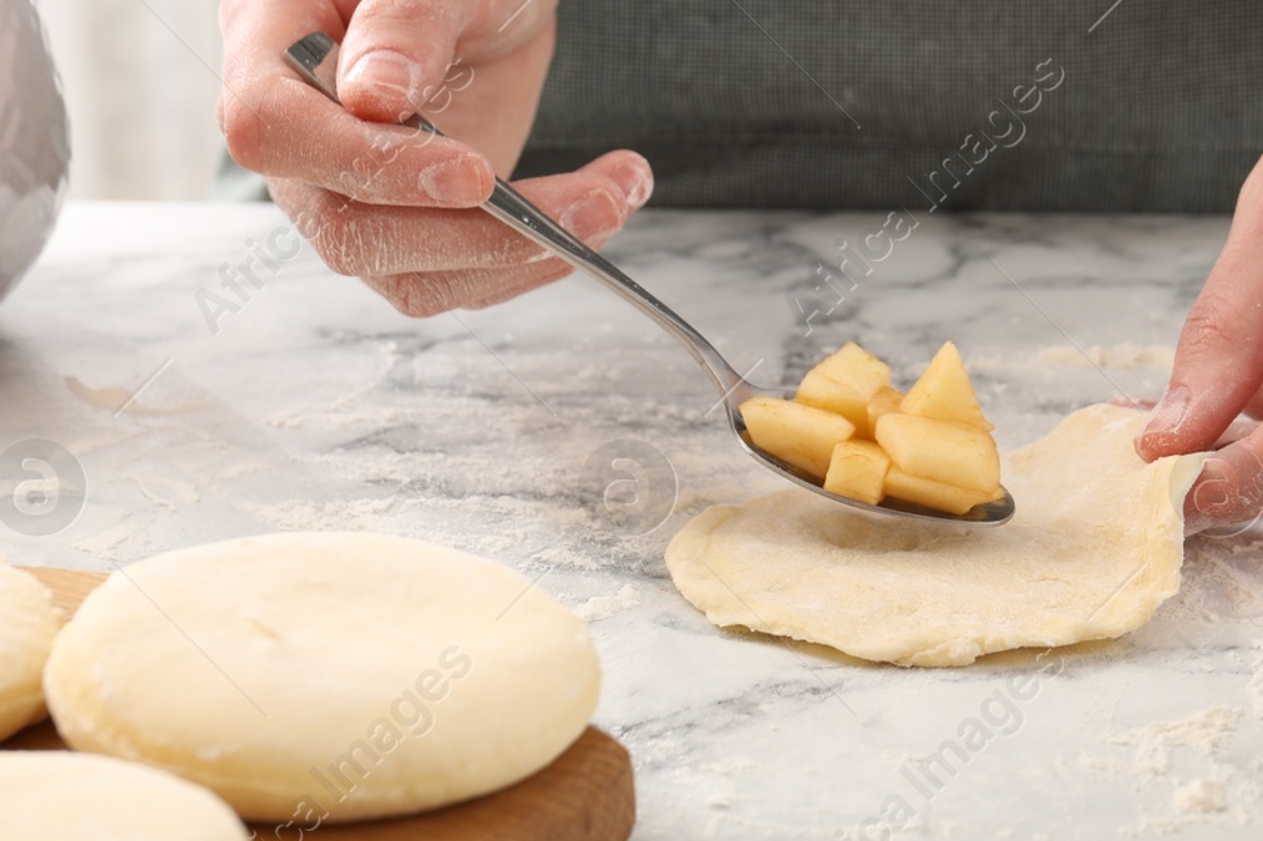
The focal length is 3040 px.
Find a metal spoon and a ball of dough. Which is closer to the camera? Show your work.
Metal spoon: at (652, 307), depth ≈ 70.2 cm
Ball of dough: at (325, 675), depth ≈ 55.3 cm
Comparison: 55.3 < 70.2
Answer: ball of dough
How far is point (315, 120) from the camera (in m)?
0.698
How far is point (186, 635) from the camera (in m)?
0.563
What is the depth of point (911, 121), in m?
0.879
